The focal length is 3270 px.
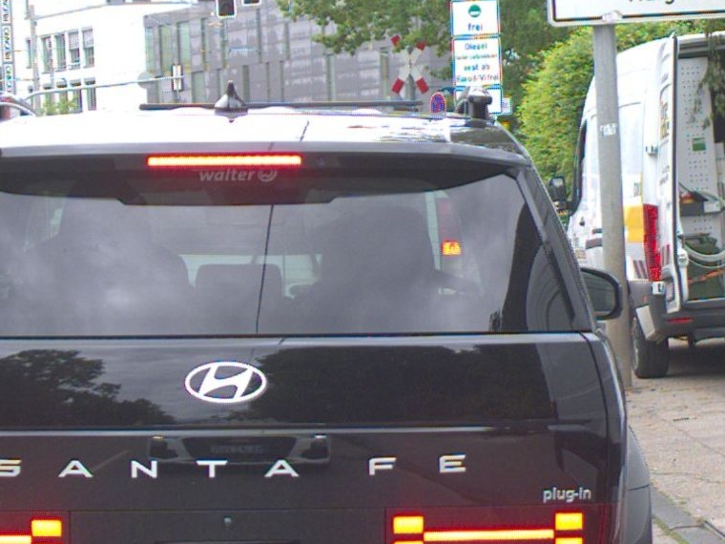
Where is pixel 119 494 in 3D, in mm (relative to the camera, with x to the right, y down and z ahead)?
(-497, 452, 6680)

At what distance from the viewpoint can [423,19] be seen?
209ft

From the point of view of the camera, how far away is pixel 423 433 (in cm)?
670

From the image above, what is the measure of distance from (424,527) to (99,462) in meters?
0.68

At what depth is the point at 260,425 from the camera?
22.2 feet

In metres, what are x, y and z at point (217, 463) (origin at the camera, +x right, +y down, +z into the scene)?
(-0.30, 0.39, 6.66)

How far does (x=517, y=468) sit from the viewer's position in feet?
21.8

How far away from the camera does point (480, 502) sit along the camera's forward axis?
668 centimetres

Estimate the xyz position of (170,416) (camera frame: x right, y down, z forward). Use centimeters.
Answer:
(-39, 29, 666)

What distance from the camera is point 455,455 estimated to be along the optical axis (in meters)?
6.68

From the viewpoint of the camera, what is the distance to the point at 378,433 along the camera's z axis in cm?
662

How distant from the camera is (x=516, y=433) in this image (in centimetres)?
666

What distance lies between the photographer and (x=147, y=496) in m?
6.53
